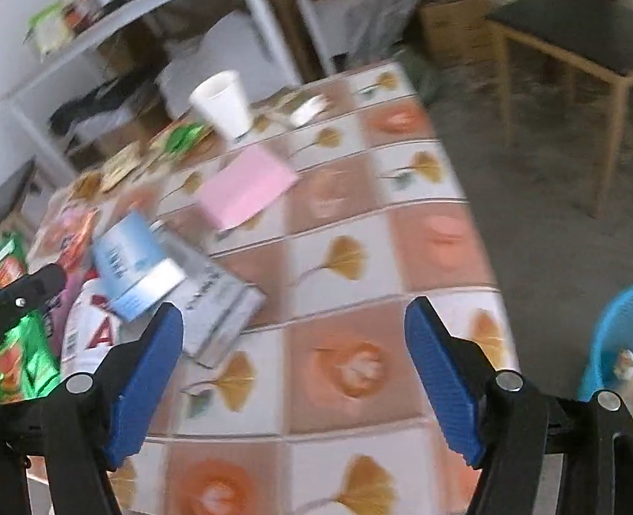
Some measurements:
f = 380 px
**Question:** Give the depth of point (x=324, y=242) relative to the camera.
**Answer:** 35.5 centimetres

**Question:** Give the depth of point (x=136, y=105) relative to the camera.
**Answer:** 130.8 centimetres

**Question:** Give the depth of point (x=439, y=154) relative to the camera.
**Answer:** 39.3 centimetres

